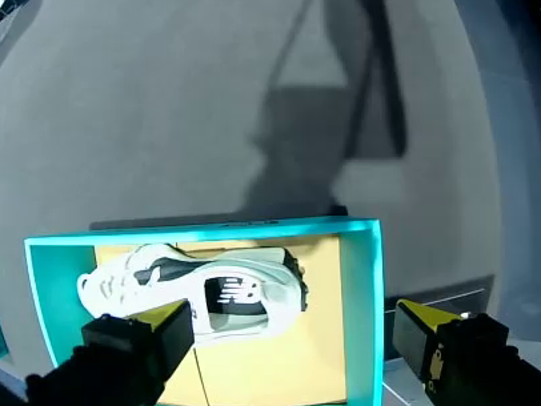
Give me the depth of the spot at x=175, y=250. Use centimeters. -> 33.9 cm
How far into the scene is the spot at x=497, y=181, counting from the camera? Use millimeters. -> 343 mm
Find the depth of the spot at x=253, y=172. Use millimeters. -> 357 mm
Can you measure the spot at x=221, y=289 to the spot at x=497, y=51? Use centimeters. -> 61.7 cm
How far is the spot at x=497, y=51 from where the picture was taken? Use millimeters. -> 344 mm
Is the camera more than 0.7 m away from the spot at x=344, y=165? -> nope
